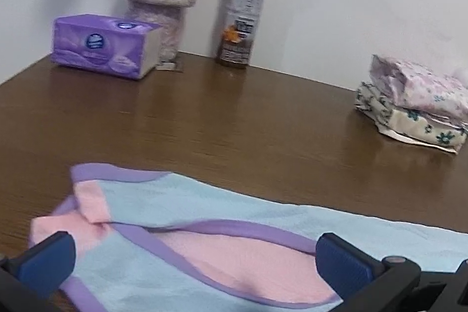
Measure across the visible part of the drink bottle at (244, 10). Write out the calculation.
Actual size ≈ 6.3 cm
Endpoints: (225, 6), (260, 14)
Size in pixels = √((260 − 225)² + (14 − 6)²) = 36 px
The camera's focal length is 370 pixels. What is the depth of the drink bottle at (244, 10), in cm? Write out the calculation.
Distance from the camera = focal length × actual size / size in pixels = 370 × 6.3 / 36 = 64.8 cm
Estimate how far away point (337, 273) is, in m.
0.120
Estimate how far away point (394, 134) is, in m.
0.494
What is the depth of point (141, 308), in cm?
17.4
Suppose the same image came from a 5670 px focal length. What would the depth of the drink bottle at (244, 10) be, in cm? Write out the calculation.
Distance from the camera = focal length × actual size / size in pixels = 5670 × 6.3 / 36 = 992.2 cm
